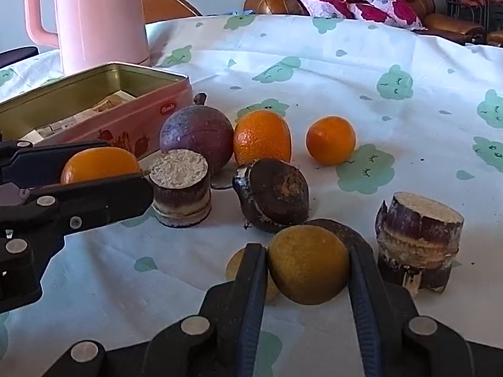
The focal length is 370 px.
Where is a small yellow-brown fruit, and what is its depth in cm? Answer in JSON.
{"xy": [308, 266], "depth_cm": 10.7}
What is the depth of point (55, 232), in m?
0.102
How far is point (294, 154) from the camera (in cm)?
27.9
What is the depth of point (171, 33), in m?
0.547
